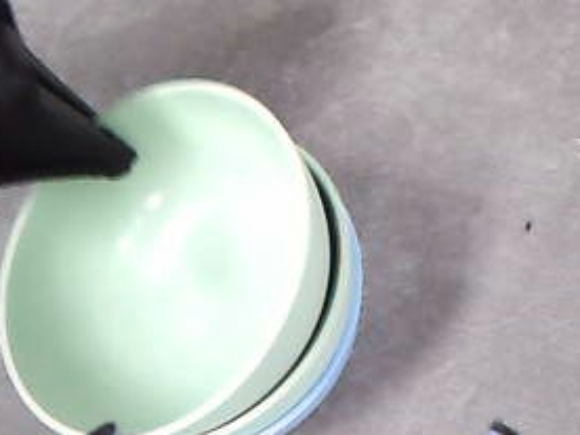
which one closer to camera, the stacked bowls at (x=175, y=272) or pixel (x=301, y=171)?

pixel (x=301, y=171)

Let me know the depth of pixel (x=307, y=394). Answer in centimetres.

35.0

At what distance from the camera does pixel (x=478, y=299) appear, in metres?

0.403

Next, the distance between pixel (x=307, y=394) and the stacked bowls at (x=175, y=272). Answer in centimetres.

8.6

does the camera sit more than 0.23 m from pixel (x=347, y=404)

yes

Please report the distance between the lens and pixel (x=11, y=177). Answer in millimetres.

351

